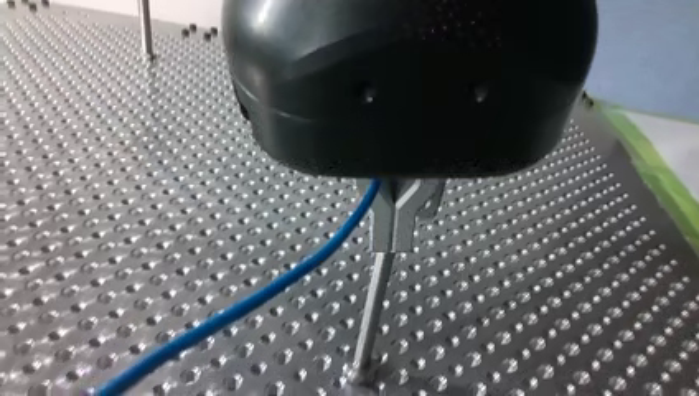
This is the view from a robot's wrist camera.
Camera-to-spot at pixel (652, 235) range? Reply in plain English.
=> The camera's distance to the spot at pixel (652, 235) comes out to 16.4 inches.
What's the range from the camera to the spot at pixel (513, 345)? Reply in plain English.
=> From the viewpoint of this photo, the spot at pixel (513, 345) is 11.2 inches away.
what is distance of the spot at pixel (623, 263) to the camera
Reply in plain English.
=> From the lens, the spot at pixel (623, 263) is about 14.7 inches away.
the spot at pixel (630, 177) further than 8.5 inches from cam
=> Yes
Distance of the spot at pixel (360, 266) from the lens? Reply in plain English.
=> From the viewpoint of this photo, the spot at pixel (360, 266) is 12.8 inches away.
How far away does the spot at pixel (656, 325) sit from the point where this was shot? Reply in plain English.
=> The distance from the camera to the spot at pixel (656, 325) is 12.5 inches.
